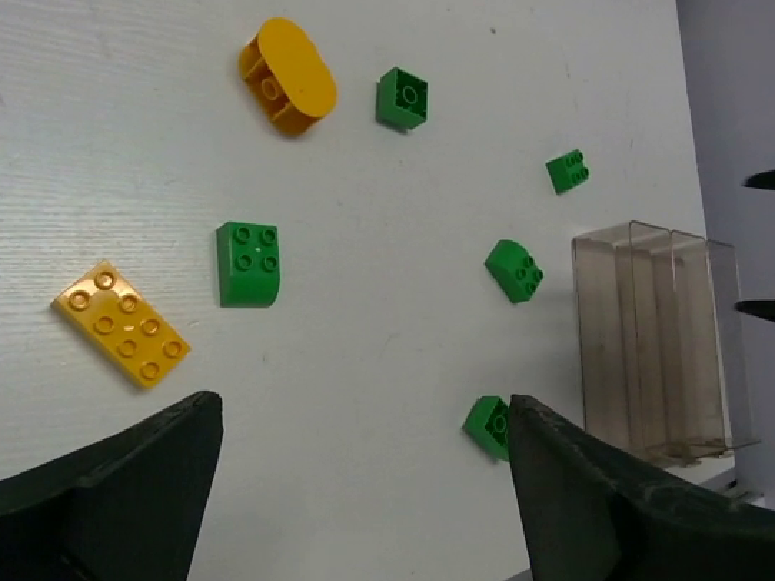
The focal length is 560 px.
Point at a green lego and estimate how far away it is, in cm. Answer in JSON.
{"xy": [248, 245], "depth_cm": 32.9}
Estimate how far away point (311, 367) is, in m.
0.369
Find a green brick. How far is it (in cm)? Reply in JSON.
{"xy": [401, 90], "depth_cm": 40.9}
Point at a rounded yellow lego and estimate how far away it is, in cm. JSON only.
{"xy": [283, 69], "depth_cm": 33.9}
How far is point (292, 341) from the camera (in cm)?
36.3
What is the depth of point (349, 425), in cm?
38.4
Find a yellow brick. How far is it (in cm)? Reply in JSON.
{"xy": [99, 302], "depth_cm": 27.9}
